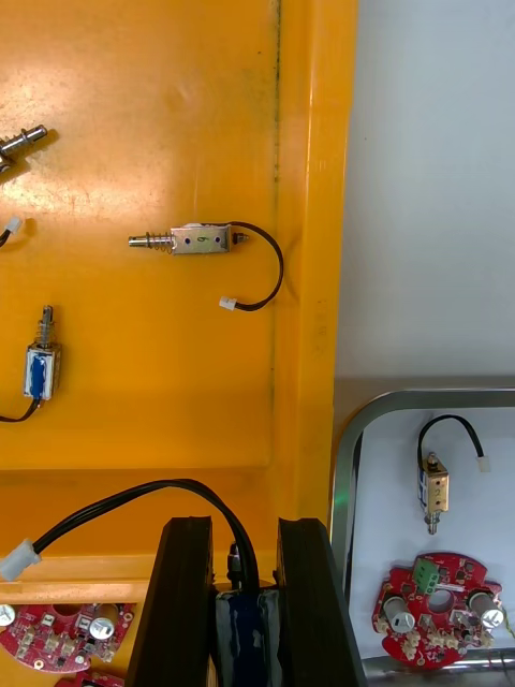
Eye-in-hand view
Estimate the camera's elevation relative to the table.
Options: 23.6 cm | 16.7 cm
23.6 cm
